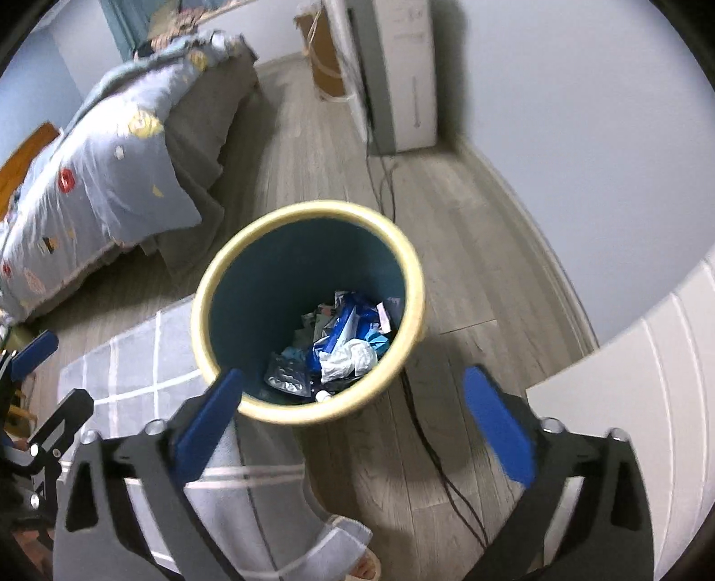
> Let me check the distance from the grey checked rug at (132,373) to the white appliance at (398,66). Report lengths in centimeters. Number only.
88.4
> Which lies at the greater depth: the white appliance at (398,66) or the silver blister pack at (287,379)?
white appliance
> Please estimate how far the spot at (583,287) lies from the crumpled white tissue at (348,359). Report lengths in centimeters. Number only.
43.5
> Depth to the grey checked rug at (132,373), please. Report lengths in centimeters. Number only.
29.8
